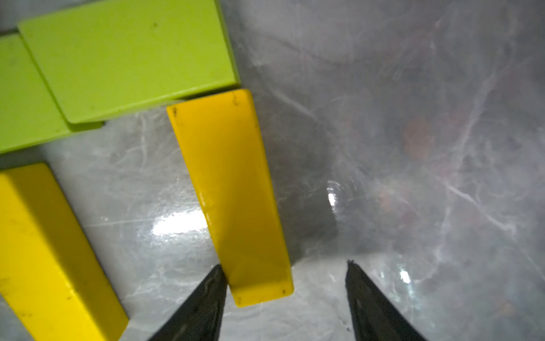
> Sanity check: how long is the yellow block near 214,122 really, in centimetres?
It measures roughly 8.9 cm.
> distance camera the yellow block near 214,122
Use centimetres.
6.9 cm from the camera.
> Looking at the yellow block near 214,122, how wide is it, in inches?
1.1 in
